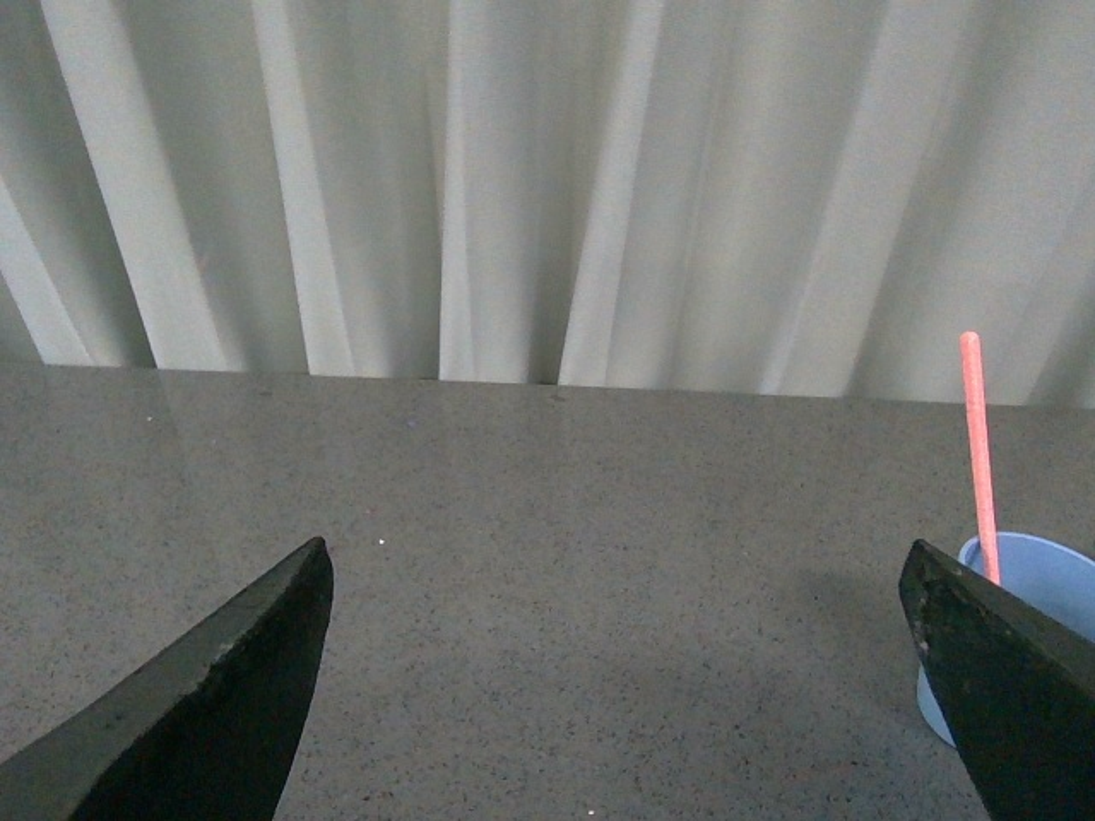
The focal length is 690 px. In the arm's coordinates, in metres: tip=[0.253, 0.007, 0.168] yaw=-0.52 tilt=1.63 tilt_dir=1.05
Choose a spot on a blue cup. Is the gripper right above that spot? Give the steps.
Blue cup: at (1047, 573)
Spot straight below the gripper: below the picture
Gap right in the picture ~ 0.255 m
Gap up in the picture ~ 0.194 m
Picture right, in the arm's axes = (cos(yaw), sin(yaw)) = (cos(-0.52), sin(-0.52)) = (0.868, -0.497)
Picture up, in the arm's axes = (-sin(yaw), cos(yaw)) = (0.497, 0.868)
Move = gap right * picture right + gap up * picture up = 0.255 * (0.868, -0.497) + 0.194 * (0.497, 0.868) = (0.318, 0.042) m
Goal = tip + move = (0.253, 0.007) + (0.318, 0.042) = (0.571, 0.049) m
Distance to move = sqrt(0.318**2 + 0.042**2) = 0.321 m
Lined up (within 0.02 m)? 0.321 >= 0.02, so no
